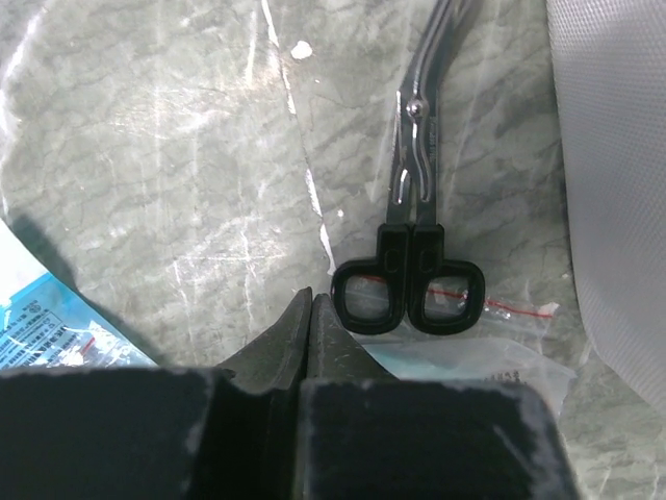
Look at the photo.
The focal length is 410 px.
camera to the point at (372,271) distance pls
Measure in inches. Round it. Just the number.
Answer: 6
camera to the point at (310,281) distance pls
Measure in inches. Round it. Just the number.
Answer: 7
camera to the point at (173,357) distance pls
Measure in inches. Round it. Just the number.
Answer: 7
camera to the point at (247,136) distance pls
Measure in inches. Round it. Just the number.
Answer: 6
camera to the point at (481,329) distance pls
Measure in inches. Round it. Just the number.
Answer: 7
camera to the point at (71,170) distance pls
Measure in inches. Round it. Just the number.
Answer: 6
